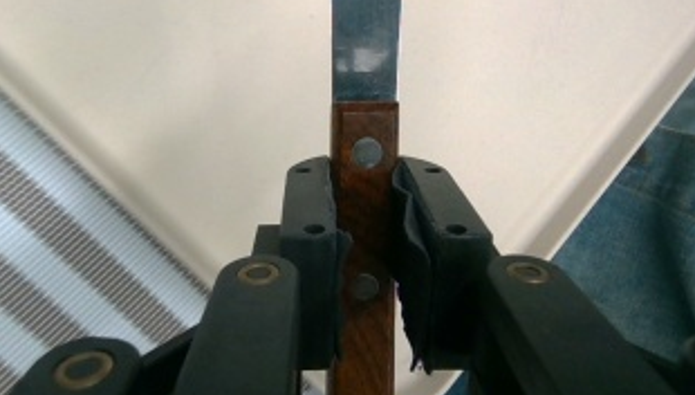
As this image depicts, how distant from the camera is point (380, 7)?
9.2 centimetres

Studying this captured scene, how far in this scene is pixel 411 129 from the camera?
19.6cm

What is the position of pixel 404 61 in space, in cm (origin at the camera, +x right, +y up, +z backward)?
(2.2, 5.3, -19.7)

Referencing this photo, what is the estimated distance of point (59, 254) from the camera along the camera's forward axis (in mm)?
152

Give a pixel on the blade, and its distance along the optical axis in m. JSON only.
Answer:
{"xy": [366, 25], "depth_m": 0.093}

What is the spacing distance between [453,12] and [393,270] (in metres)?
0.144

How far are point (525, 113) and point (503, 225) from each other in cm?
5.1

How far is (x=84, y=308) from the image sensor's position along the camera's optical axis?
15.4 cm

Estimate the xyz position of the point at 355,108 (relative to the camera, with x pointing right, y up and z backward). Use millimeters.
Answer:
(1, 17, -97)

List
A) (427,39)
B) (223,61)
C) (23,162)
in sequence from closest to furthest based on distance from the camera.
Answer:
1. (23,162)
2. (223,61)
3. (427,39)

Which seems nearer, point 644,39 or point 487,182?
point 487,182

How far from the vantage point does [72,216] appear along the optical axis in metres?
0.154

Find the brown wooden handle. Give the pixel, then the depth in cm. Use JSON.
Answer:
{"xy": [362, 326], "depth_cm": 10.1}

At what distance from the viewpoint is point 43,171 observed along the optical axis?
0.497 ft

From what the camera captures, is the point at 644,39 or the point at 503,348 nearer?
the point at 503,348

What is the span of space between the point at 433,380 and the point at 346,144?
0.132 m

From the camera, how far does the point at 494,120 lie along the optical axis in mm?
212

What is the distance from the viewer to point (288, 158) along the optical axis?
177 millimetres
